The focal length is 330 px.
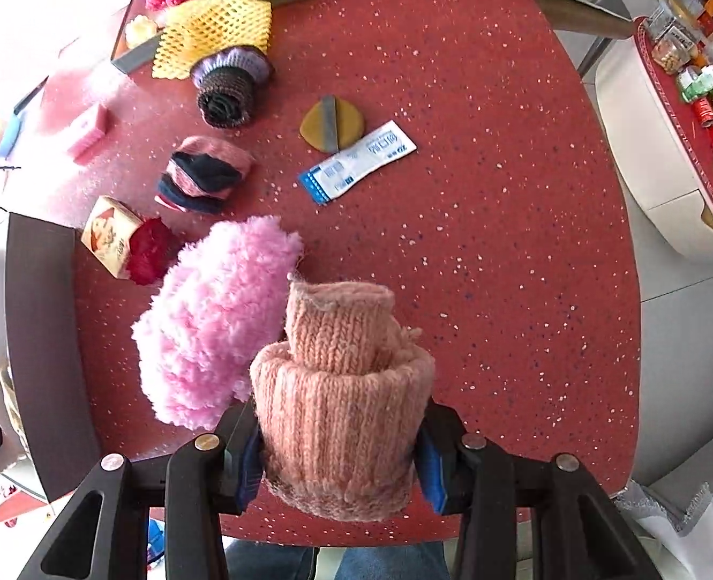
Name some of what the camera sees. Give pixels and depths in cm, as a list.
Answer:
- rolled pink knit sock [341, 386]: 7.2 cm

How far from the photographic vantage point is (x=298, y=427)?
0.245ft

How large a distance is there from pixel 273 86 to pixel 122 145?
0.580 ft

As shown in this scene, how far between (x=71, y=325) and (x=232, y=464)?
1.055ft

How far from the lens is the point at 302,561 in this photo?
1.067ft

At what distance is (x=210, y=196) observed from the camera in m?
0.22

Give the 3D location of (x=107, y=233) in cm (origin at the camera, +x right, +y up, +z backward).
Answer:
(-22.4, 5.3, -23.3)

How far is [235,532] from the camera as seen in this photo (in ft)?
0.76

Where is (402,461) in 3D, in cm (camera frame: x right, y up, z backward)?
(1.3, -4.7, -8.1)

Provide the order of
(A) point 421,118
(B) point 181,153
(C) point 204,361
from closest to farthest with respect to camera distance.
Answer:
1. (C) point 204,361
2. (B) point 181,153
3. (A) point 421,118

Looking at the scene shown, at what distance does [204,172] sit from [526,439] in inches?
12.45

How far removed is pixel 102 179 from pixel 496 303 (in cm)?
39.6

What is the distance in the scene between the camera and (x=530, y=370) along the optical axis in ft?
0.72

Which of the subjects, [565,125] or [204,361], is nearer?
[204,361]

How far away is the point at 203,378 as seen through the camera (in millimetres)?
177

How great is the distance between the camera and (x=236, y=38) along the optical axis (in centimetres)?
24.1

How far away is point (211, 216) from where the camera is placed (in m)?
0.25

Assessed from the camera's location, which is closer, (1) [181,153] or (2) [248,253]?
(2) [248,253]
